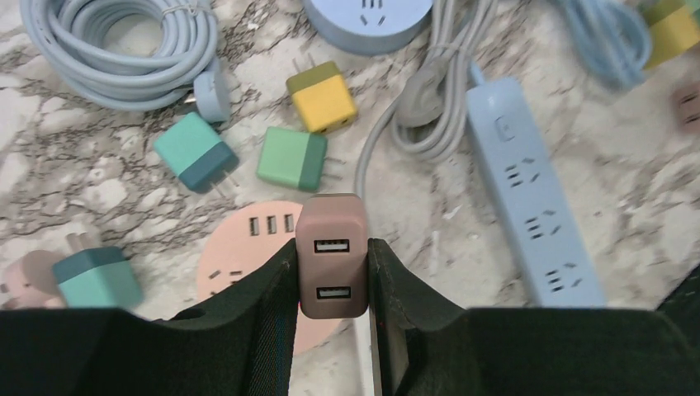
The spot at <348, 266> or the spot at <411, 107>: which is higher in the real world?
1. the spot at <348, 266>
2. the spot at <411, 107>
1
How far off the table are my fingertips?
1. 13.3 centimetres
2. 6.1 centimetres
1
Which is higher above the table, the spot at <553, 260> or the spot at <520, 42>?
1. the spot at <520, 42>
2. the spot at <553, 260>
2
